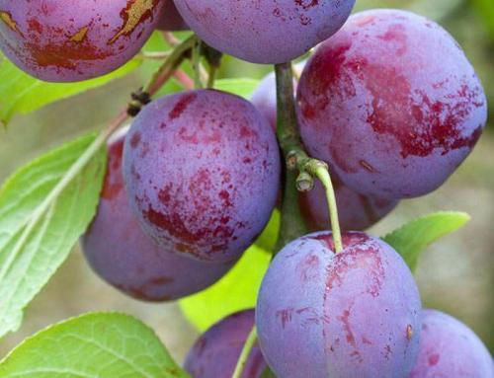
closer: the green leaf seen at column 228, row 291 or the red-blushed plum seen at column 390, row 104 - The red-blushed plum
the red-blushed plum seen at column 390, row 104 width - 4 cm
